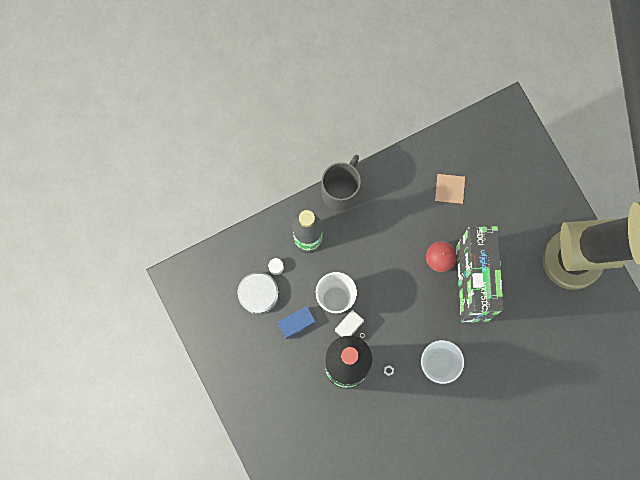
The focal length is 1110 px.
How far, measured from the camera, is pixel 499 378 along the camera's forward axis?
2.309 m

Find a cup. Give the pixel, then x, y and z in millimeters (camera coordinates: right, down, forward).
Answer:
[336, 292], at (35, 111, 2339)

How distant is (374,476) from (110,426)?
93.3 cm

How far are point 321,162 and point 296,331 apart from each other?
2.833 feet

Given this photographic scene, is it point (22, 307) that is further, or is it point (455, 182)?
point (22, 307)

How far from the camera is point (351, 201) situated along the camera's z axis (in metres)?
2.315

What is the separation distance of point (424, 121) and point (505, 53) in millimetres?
304

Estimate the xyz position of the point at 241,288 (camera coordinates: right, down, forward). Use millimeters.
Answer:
(-163, 101, 2310)

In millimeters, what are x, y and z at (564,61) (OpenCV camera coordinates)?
(685, -500, 3109)

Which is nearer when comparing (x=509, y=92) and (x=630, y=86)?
(x=630, y=86)

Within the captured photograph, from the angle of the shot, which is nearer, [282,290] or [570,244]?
[570,244]

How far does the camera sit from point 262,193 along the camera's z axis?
3.042 meters

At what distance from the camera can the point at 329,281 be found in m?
2.284

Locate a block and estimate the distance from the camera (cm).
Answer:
(349,324), 228.6 cm

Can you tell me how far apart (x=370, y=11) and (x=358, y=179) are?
0.993 metres

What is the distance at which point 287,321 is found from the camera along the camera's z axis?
2.300 meters

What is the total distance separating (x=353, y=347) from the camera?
80.38 inches

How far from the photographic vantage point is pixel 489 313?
7.151 ft

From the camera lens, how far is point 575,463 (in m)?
2.277
